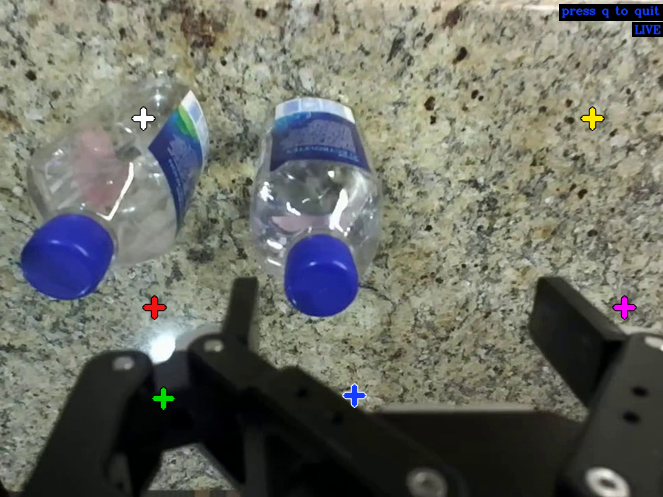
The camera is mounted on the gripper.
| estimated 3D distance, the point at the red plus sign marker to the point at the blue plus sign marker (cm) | 21 |
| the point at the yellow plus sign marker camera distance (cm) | 37 |
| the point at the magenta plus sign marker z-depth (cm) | 46 |
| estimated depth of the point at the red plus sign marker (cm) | 42 |
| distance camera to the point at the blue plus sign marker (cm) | 49 |
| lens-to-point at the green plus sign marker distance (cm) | 11 |
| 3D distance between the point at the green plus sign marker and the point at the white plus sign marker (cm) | 18 |
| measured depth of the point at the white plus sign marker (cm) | 25 |
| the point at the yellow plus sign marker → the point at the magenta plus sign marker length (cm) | 18 |
